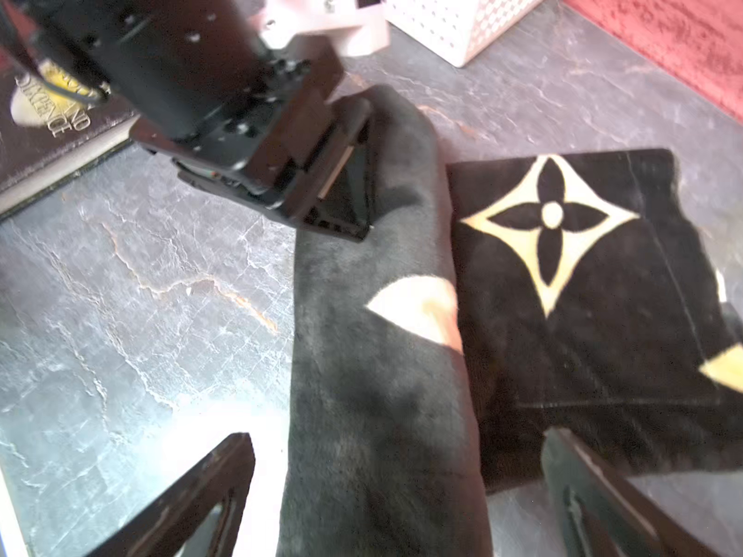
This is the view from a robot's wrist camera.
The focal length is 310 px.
After mirroring the image top-to-bottom, on which side of the gripper, right or left, would the star motif at <550, 217> sit?
right
From the wrist camera's view, on which side of the gripper, right or left, could another object sit without sharing the book at <29, 138>'s side?
right
